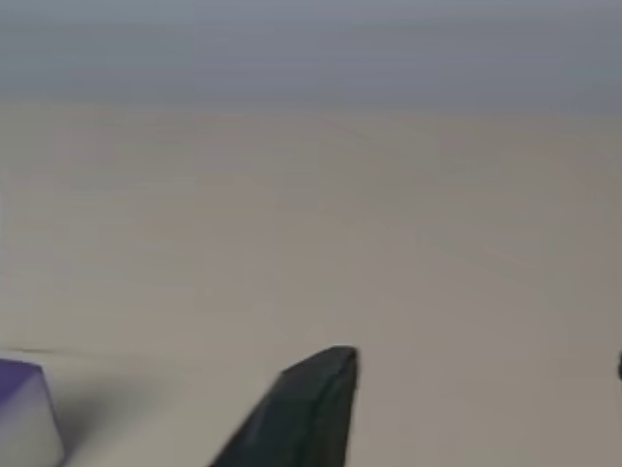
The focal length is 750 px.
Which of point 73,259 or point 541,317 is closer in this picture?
point 541,317

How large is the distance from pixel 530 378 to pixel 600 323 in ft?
0.291

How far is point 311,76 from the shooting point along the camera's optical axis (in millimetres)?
1360

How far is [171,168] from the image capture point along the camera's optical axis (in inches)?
32.98

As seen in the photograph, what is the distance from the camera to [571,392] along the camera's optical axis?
0.427m

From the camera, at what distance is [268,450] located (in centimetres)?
9.4

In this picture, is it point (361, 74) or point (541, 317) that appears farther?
point (361, 74)

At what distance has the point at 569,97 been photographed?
1.277 m

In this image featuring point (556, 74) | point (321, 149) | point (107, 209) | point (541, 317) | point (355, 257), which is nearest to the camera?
point (541, 317)

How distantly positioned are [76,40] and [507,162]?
923mm

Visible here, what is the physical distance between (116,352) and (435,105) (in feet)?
3.137

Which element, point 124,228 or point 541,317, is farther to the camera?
point 124,228

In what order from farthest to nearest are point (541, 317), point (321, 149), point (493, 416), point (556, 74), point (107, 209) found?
point (556, 74)
point (321, 149)
point (107, 209)
point (541, 317)
point (493, 416)

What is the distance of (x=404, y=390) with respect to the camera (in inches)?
17.40

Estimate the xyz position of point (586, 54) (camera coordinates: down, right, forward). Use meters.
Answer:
(-0.302, 0.464, 1.238)

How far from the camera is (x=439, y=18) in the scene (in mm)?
1262

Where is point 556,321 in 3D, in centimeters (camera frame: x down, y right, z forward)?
(6.1, 17.1, 50.2)

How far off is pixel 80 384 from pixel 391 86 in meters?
0.972

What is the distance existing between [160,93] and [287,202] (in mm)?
787

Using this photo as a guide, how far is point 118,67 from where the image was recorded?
1.439 meters

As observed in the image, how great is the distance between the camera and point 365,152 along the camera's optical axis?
33.84 inches

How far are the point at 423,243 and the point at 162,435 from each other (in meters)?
0.294

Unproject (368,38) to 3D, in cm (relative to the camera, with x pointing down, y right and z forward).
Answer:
(-32.9, 10.2, 130.5)
